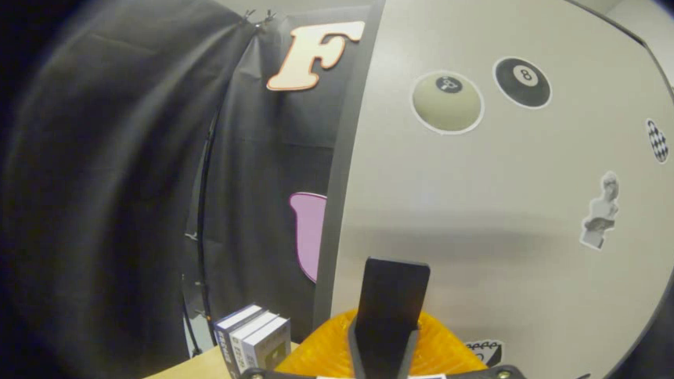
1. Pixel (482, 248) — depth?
Approximately 135 millimeters.
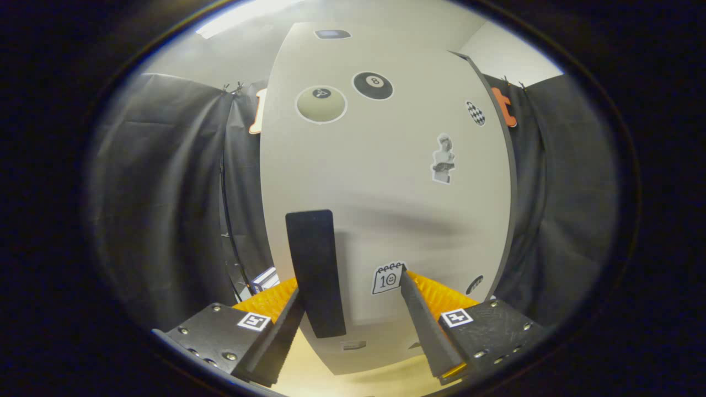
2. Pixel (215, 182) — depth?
Approximately 651 millimeters.
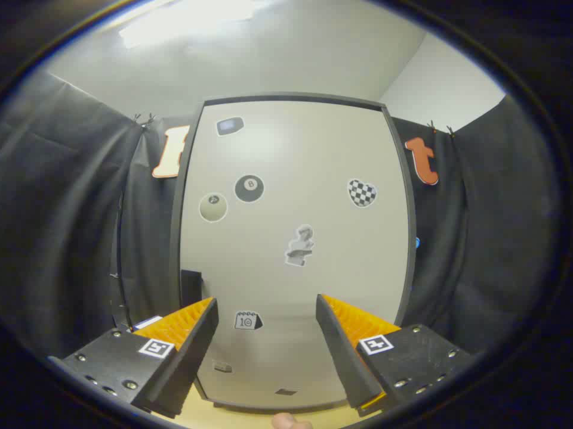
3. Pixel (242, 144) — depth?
Approximately 283 millimeters.
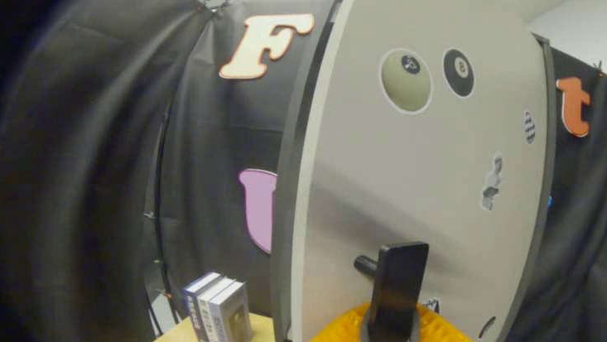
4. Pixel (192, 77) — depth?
Approximately 835 millimeters.
